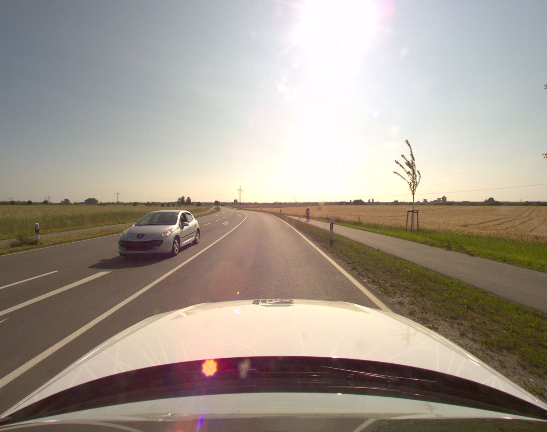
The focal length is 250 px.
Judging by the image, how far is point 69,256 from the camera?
28.0 ft

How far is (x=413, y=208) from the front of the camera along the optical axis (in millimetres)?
17579

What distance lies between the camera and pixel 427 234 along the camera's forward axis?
1505cm

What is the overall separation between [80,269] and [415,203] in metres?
18.4

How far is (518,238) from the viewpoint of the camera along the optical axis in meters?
12.4

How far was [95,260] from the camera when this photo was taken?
772cm

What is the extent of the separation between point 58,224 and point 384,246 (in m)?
24.2

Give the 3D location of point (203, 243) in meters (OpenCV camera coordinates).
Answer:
(-3.01, 1.13, 10.72)

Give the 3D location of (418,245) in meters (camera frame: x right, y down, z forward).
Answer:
(6.54, 1.30, 11.53)

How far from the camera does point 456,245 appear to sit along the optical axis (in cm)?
1106

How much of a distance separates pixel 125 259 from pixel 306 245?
610 centimetres

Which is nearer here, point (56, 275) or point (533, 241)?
point (56, 275)

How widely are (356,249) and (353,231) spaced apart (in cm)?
1007

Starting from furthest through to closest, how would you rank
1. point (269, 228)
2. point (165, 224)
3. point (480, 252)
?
point (269, 228), point (480, 252), point (165, 224)

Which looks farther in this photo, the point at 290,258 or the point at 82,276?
the point at 290,258

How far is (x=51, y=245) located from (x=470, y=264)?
16180mm

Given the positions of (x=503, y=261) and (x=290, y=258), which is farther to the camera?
(x=503, y=261)

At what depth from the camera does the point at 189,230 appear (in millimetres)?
9367

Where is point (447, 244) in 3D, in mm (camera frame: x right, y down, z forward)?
(7897, 1233, 11611)

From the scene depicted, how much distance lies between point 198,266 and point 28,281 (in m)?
3.58

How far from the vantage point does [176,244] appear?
820 cm

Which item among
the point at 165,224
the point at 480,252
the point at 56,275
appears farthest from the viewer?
the point at 480,252

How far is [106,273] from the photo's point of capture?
608cm
